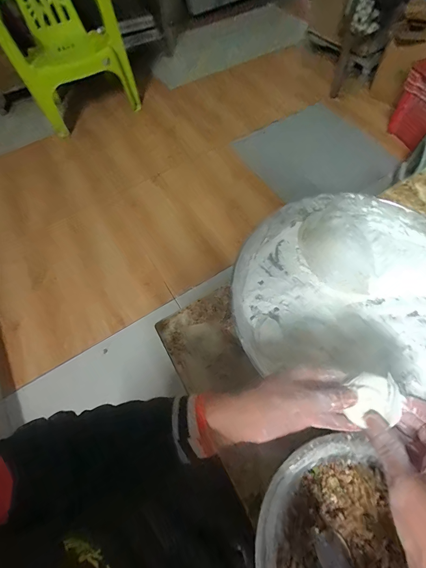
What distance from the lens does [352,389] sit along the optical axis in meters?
0.294

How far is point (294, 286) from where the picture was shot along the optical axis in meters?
0.513

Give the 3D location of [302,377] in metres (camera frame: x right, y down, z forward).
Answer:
(0.100, 0.102, 0.328)

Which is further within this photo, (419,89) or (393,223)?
(419,89)

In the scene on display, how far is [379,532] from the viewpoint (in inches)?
13.68

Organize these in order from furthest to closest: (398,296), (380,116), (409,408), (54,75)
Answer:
(380,116), (54,75), (398,296), (409,408)

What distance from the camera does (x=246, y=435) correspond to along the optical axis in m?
0.319

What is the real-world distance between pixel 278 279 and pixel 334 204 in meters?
0.183

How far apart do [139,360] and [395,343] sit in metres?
0.799

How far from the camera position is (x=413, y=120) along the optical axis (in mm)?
1198

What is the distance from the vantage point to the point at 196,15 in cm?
196.7

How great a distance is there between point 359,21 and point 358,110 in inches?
16.90

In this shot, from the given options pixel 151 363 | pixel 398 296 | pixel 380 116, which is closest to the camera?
pixel 398 296

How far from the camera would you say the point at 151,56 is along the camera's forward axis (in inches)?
74.85

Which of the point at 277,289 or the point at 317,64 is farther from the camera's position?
the point at 317,64

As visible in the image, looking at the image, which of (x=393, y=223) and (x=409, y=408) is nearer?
(x=409, y=408)

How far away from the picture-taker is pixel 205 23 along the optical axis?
1988mm

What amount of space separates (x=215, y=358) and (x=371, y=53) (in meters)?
1.780

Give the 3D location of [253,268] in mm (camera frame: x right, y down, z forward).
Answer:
(75, -30, 536)

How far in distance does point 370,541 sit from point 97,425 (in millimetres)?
336

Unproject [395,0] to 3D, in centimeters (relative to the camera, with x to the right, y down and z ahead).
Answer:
(80.0, -124.3, 117.8)

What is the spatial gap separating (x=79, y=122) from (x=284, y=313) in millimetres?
1744

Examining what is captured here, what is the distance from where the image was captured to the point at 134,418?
0.367 m
